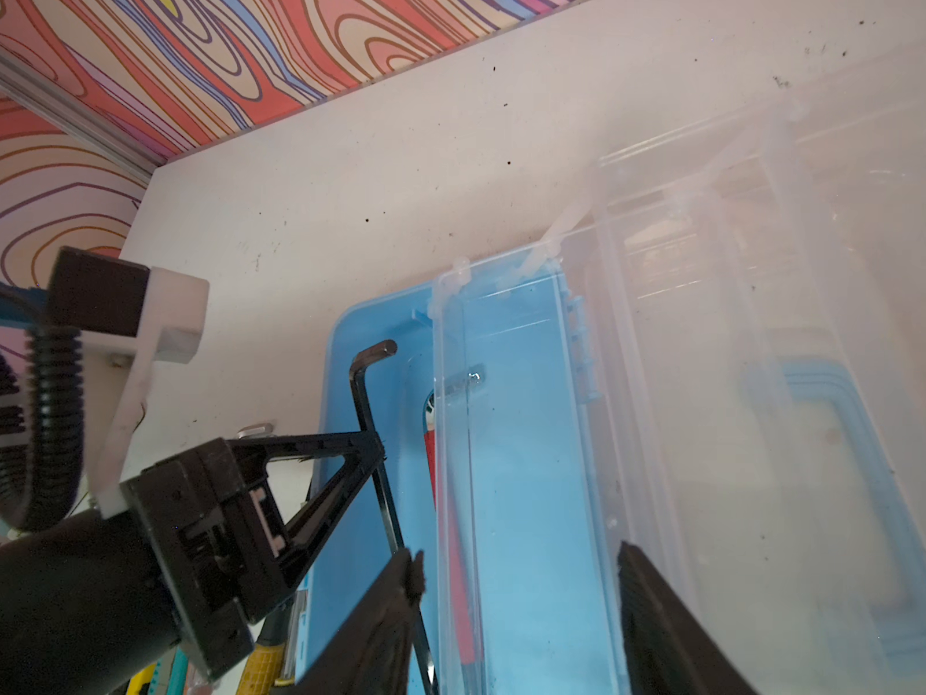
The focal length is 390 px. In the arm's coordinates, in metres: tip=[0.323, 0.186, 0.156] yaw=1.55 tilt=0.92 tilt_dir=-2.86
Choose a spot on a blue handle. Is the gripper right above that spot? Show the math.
Blue handle: at (892, 511)
Going straight down, the gripper lands at: (601, 537)
Gap right in the picture ≈ 0.136 m
Gap up in the picture ≈ 0.011 m
Picture right, in the arm's axes = (cos(yaw), sin(yaw)) = (cos(1.55), sin(1.55)) = (0.021, 1.000)
Picture up, in the arm's axes = (-sin(yaw), cos(yaw)) = (-1.000, 0.021)
Move = gap right × picture right + gap up × picture up = 0.136 × (0.021, 1.000) + 0.011 × (-1.000, 0.021) = (-0.008, 0.136) m
New position = tip + move = (0.323, 0.186) + (-0.008, 0.136) = (0.315, 0.322) m
Length of the move = √((-0.008)² + 0.136²) = 0.136 m
Lined up (within 0.02 m)? 0.136 ≥ 0.02, so no
